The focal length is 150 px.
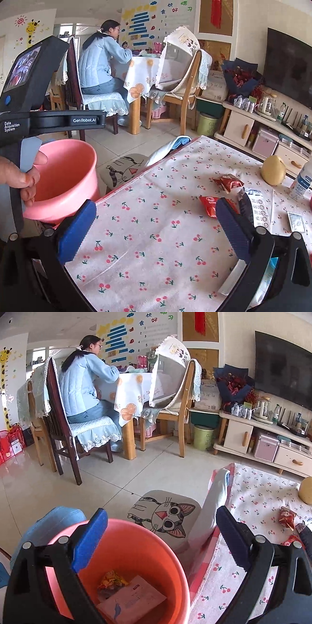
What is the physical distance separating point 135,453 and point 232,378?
1.201m

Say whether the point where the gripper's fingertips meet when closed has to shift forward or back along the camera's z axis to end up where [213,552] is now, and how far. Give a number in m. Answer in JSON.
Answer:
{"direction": "forward", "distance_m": 0.076}

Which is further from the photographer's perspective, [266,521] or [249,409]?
[249,409]

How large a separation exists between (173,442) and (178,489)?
0.801 m

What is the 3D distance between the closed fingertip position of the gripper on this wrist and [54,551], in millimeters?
96

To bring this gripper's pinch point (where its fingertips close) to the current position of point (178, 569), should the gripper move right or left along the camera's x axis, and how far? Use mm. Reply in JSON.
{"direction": "right", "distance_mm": 21}

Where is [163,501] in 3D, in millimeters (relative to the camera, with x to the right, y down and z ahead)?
(28, 131, 571)

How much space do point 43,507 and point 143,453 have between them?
1.050 metres

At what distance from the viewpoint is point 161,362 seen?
0.947 m

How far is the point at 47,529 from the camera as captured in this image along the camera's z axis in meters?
0.225

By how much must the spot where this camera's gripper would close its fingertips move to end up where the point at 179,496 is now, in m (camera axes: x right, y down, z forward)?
(0.089, 0.081, 0.450)

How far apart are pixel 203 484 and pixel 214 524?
84.9 cm

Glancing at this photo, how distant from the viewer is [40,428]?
1062 mm

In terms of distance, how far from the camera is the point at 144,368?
108.3 centimetres

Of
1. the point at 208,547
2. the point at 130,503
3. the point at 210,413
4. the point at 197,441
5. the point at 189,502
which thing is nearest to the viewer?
the point at 208,547

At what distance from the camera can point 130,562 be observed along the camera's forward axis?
0.229m

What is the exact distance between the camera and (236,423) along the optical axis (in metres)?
1.149

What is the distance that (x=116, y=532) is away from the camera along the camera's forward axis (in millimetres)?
212

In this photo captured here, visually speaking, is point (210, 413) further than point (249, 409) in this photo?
Yes

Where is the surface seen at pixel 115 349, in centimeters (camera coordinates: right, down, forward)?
(-63.0, -177.5, 162.9)

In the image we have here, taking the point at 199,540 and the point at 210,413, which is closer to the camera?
the point at 199,540

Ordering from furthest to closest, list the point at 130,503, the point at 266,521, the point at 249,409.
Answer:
the point at 249,409
the point at 130,503
the point at 266,521

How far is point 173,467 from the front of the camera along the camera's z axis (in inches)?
49.60

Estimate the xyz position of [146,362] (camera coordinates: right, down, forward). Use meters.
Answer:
(-0.109, -1.072, 1.212)

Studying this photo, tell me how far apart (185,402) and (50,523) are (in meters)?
1.190

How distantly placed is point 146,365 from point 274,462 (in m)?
1.581

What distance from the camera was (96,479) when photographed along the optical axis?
3.635 ft
